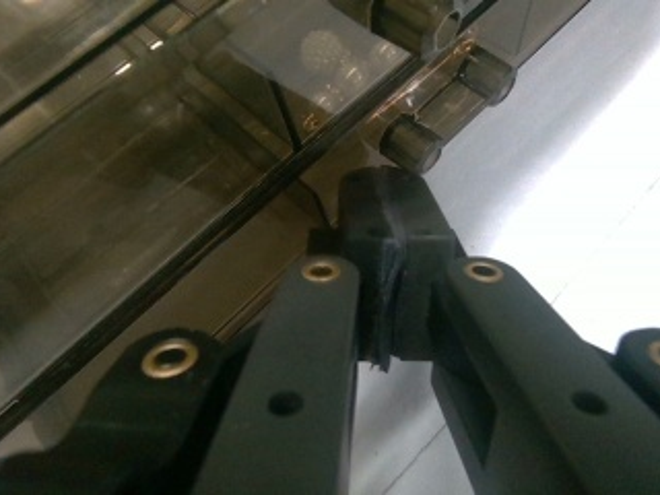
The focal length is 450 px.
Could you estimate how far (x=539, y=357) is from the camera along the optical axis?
56 mm

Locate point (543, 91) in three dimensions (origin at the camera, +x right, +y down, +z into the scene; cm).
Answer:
(5.7, -4.1, 11.6)

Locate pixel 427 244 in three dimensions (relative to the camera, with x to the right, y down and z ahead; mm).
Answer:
(17, -1, 78)

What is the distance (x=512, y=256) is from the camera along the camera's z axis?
10.1cm

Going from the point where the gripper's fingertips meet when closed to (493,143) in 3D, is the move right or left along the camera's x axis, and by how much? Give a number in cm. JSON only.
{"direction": "right", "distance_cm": 3.3}

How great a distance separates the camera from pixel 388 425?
0.301 ft

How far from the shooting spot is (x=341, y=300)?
68mm

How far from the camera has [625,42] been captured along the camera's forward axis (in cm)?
11.9

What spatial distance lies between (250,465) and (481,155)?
0.306 ft

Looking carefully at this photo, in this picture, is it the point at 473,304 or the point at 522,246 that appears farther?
the point at 522,246

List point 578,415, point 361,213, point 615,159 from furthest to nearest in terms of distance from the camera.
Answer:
point 615,159 > point 361,213 > point 578,415

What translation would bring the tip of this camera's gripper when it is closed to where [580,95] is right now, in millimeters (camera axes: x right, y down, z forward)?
(57, -35, 7)

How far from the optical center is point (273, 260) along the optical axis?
102 millimetres

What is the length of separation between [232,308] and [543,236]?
0.237 feet

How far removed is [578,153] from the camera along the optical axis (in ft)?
0.354

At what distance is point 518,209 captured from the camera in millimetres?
105

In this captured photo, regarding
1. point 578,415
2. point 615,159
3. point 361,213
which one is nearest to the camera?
point 578,415

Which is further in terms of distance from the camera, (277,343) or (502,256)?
(502,256)

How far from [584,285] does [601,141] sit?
3.9cm

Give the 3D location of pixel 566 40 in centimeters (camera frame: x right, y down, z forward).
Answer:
(6.6, -5.8, 12.2)

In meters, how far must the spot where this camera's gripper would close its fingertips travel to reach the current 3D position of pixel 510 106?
0.052

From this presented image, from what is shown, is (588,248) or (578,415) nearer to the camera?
(578,415)

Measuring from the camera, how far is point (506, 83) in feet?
0.321

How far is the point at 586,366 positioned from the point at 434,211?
0.040 m

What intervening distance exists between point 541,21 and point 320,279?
0.312 ft

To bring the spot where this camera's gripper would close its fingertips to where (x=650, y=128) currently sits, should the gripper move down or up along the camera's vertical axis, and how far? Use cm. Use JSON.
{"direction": "up", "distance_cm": 2.5}

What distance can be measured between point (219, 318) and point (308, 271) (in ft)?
0.101
